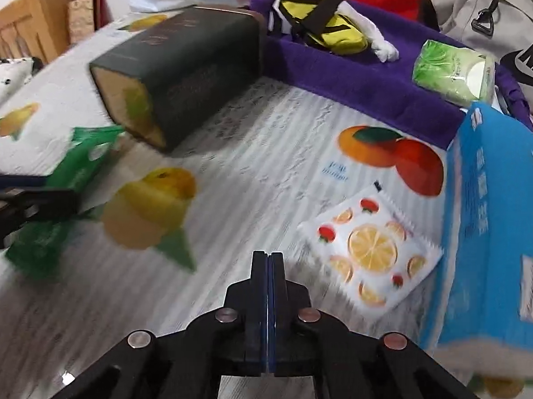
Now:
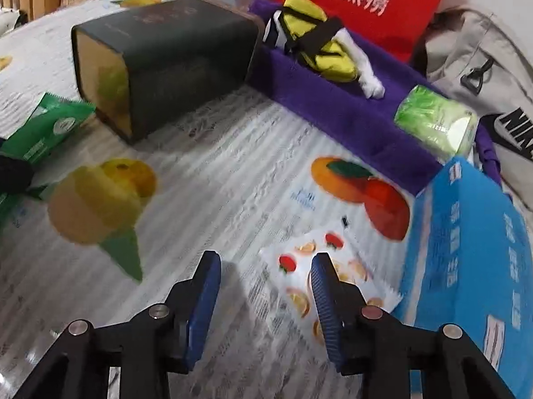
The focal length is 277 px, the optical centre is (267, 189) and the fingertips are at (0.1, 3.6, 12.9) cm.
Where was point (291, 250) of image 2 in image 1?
[329, 220]
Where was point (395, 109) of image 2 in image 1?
[412, 68]
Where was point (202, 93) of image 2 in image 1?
[220, 94]
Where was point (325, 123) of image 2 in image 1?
[344, 96]
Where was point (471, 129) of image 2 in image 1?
[488, 73]
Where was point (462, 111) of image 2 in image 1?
[476, 56]
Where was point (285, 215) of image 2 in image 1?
[319, 190]
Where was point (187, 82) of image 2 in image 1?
[204, 88]
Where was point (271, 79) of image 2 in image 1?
[285, 66]
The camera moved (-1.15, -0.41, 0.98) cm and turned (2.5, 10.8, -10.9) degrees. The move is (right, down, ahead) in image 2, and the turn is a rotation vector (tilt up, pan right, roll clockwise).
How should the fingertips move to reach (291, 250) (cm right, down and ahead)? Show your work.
Match in image 1: (329, 220)
Lens distortion: small
Corrected for the turn = (329, 220) rotated by (-2.5, -10.8, 10.9) degrees = (268, 238)
Shift in x = 268 - 291 = -23 px
Pixels from centre = 268 - 267 = 1 px
Depth = (focal length · move right - pixels from centre · move ahead) / shift = (277 · (-1.15) - 1 · 0.98) / (-23) = (-318.55 - 0.98) / (-23) = -319.53 / (-23) = 13.9 cm
Right of the camera = (x - centre x) · depth / focal length = (291 - 267) · 13.9 / 277 = 1.2 cm
Down from the camera = (y - centre y) · depth / focal length = (250 - 189) · 13.9 / 277 = 3.1 cm
Offset = (right, down, depth) - fingertips = (1.2, 3.1, 13.9) - (0.1, 3.6, 12.9) = (1.1, -0.5, 1.0) cm
If I closed now, would that point be between the fingertips? maybe
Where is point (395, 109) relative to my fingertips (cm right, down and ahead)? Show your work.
Match in image 1: (412, 68)
Lens distortion: too large to triangulate
Depth ≈ 27.6 cm
Right of the camera ≈ 14.3 cm
Down from the camera ≈ -8.9 cm
Offset = (right, down, depth) - fingertips = (14.3, -8.9, 27.6) - (0.1, 3.6, 12.9) = (14.2, -12.5, 14.7) cm
If I closed now, would that point be between the fingertips? no
